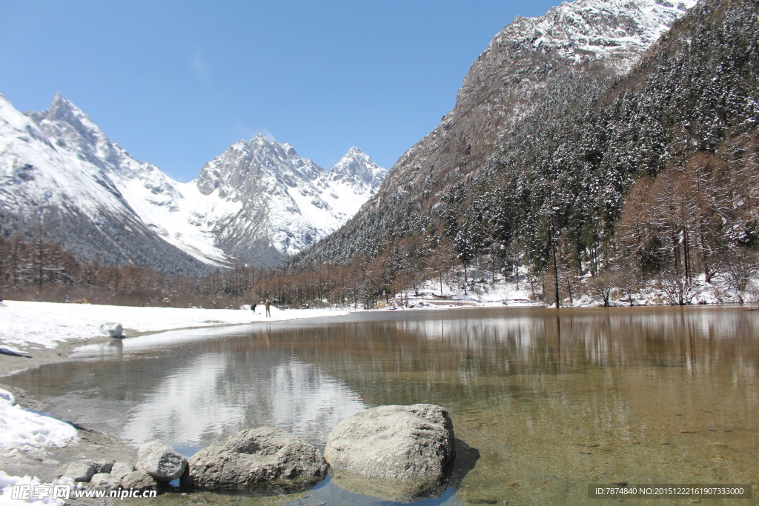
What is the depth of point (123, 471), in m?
6.68
